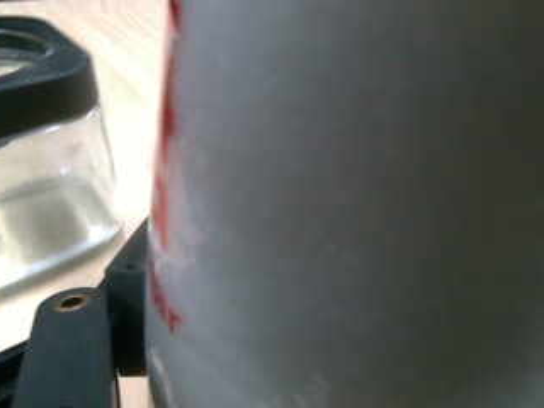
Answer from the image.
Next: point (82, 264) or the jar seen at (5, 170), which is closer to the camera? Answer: Looks like the jar seen at (5, 170).
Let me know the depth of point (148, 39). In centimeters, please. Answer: 36.9 cm.
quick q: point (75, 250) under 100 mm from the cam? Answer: No
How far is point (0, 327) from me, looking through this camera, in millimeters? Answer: I'd estimate 136 mm.
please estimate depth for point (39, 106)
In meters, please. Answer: Its depth is about 0.109 m.
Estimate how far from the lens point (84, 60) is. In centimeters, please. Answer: It's about 11.9 cm away.
